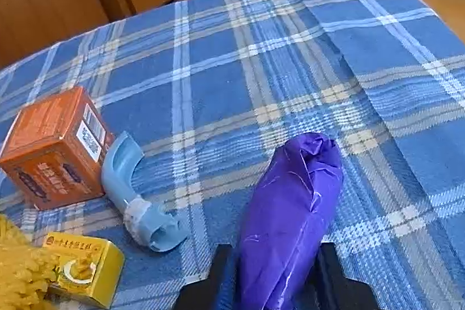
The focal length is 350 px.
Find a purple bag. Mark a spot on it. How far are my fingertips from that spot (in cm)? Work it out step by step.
Where the fingertips would meet: at (281, 261), depth: about 12.9 cm
Purple bag: at (291, 207), depth: about 11.8 cm
Ahead = object depth - fingertip depth = 11.8 - 12.9 = -1.1 cm
Right of the fingertips: about 0.3 cm
Down from the fingertips: about -2.2 cm
Distance = sqrt(ahead^2 + right^2 + down^2) = sqrt((-1.1)^2 + 0.3^2 + (-2.2)^2) = 2.5 cm
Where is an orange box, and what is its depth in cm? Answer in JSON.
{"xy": [58, 141], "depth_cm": 13.7}
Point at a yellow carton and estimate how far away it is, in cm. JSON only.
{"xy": [89, 276], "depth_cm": 12.0}
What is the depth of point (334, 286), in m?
0.093
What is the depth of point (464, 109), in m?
0.164
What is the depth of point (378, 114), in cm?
17.1
